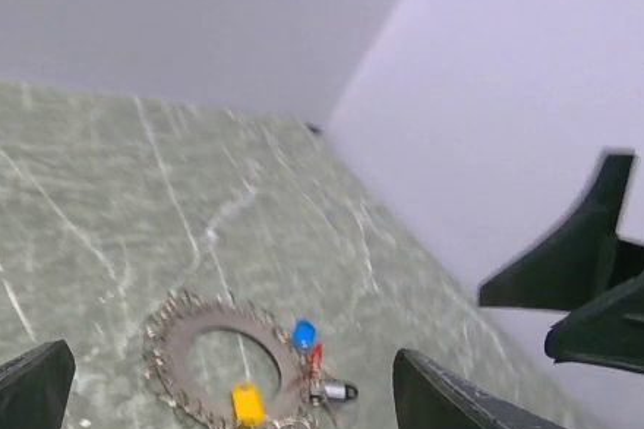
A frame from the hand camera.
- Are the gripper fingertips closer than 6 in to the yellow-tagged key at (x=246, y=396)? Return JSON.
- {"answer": false}
